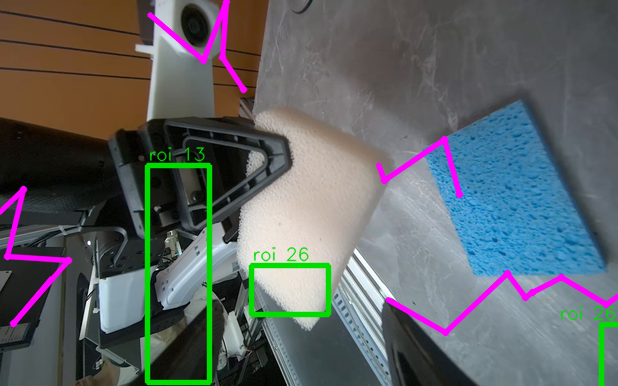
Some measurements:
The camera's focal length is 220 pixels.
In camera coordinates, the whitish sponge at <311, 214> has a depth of 11.0 centimetres.
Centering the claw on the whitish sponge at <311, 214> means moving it 0.6 centimetres to the right and 2.6 centimetres up.
